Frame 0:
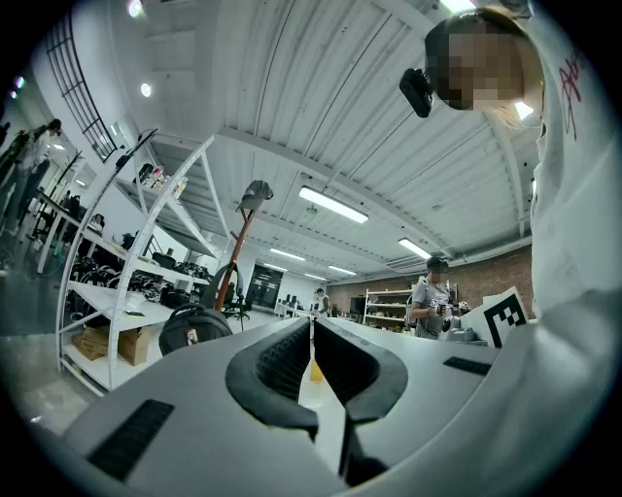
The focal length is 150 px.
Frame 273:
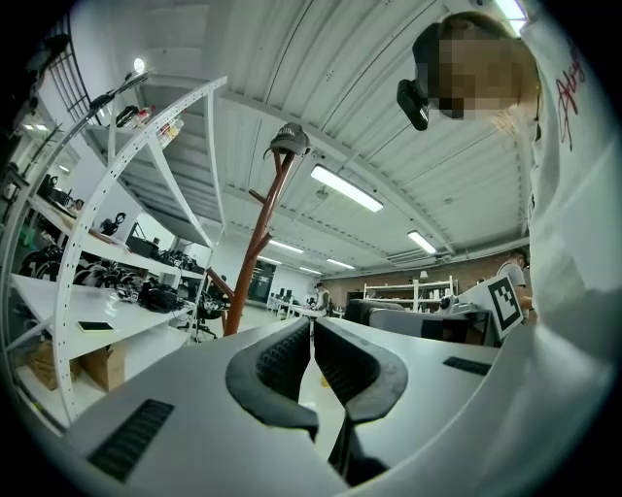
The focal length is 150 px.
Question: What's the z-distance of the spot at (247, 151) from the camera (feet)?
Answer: 6.4 feet.

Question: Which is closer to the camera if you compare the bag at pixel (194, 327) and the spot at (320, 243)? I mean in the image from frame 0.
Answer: The bag at pixel (194, 327).

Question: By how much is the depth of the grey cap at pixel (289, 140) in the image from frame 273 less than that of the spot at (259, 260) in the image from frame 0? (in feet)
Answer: 16.1 feet.

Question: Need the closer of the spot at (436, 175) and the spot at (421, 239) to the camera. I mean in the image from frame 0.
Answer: The spot at (436, 175).

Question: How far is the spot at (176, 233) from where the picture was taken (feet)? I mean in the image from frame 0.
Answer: 4.4 feet.

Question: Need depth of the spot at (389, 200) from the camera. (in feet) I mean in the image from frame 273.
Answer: 7.7 feet.

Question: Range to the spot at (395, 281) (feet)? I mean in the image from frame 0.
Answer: 14.9 feet.

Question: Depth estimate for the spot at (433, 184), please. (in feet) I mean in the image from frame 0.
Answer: 5.6 feet.

